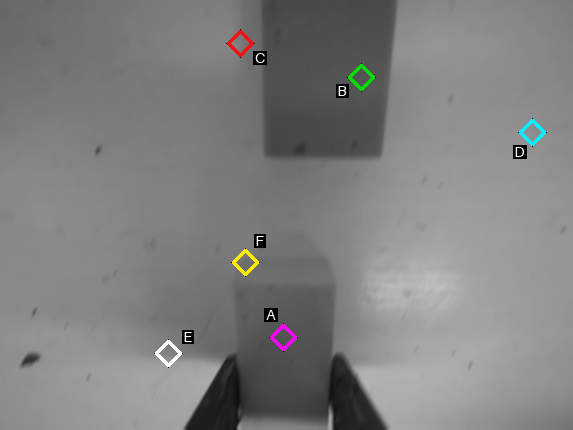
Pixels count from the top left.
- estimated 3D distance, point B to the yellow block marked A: 7 centimetres
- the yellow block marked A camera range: 8 centimetres
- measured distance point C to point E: 10 centimetres
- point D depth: 8 centimetres
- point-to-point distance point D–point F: 9 centimetres
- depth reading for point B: 6 centimetres
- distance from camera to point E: 10 centimetres
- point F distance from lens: 9 centimetres
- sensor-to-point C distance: 7 centimetres
